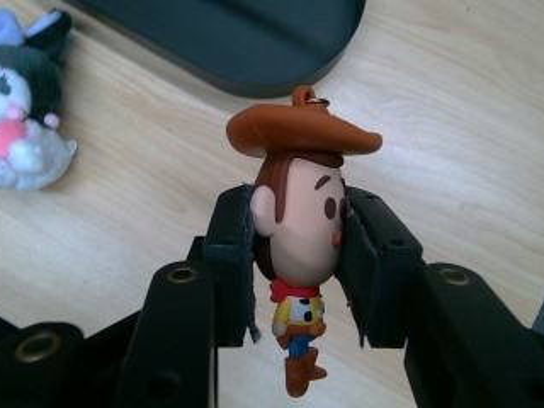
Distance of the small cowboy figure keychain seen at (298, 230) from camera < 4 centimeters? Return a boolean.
false
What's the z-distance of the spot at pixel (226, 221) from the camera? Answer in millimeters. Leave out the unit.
84
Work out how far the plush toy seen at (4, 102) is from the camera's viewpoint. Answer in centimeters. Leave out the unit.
23.4
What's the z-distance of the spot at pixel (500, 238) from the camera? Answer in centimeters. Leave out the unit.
28.8
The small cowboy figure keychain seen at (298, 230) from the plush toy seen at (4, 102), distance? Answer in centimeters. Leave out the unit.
24.1
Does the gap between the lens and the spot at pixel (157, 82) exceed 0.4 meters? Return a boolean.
false
